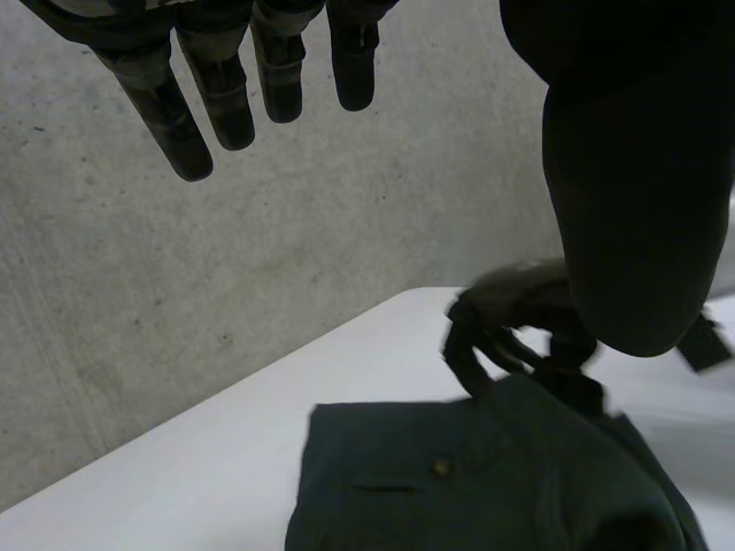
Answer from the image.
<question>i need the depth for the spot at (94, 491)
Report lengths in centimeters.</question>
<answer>51 cm</answer>
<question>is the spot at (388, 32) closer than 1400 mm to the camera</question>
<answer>yes</answer>
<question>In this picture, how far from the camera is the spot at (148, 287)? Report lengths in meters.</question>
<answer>0.65 m</answer>
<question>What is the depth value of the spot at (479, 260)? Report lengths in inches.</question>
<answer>48 in</answer>
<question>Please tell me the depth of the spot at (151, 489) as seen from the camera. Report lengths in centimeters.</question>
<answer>48 cm</answer>
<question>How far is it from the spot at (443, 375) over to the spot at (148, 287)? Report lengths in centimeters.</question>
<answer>43 cm</answer>
